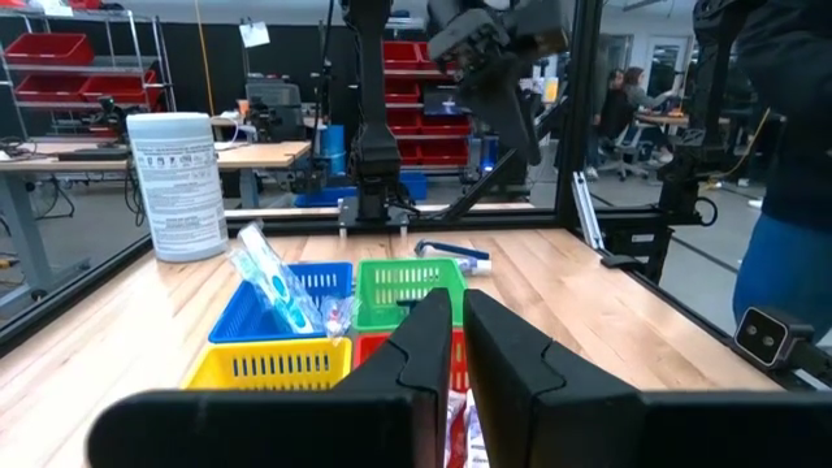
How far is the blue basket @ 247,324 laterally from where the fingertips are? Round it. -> left: 17 centimeters
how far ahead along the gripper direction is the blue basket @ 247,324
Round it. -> around 24 centimeters
